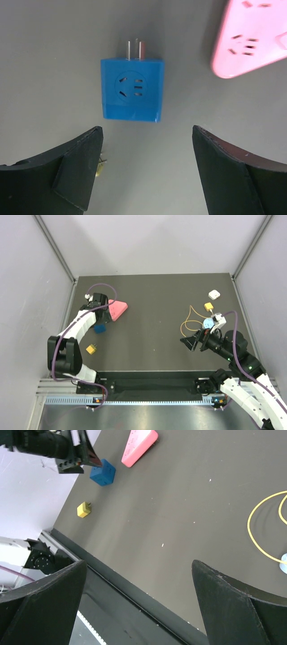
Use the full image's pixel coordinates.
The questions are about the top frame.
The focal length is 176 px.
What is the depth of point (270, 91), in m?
0.204
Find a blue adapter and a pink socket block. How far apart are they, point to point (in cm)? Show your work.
Blue adapter: pixel (132, 89), depth ~ 16.0 cm
Pink socket block: pixel (251, 40), depth ~ 15.9 cm
Offset in the image plane ~ 11.7 cm
Depth offset = 16.0 - 15.9 = 0.1 cm
Total distance = sqrt(offset in the image plane**2 + depth offset**2) = sqrt(11.7**2 + 0.1**2) = 11.7 cm
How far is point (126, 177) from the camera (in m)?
0.267
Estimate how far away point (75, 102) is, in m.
0.235
